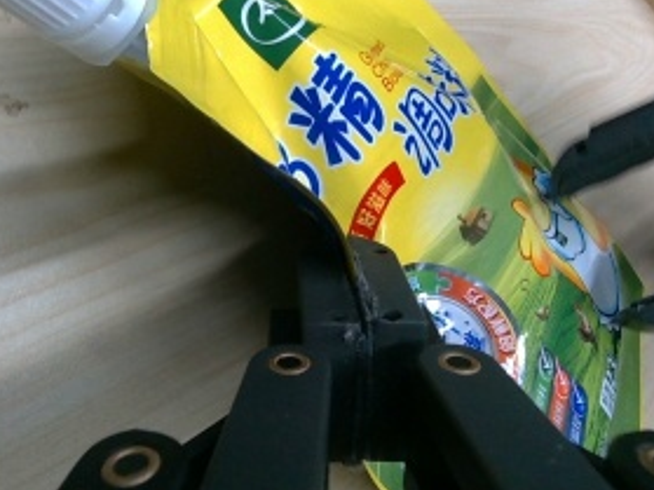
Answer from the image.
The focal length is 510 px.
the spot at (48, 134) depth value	4.5 inches.
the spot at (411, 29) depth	5.8 inches.
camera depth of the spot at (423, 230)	4.4 inches.
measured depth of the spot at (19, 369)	3.7 inches.
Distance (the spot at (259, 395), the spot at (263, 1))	2.9 inches.
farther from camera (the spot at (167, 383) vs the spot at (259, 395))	The spot at (167, 383).
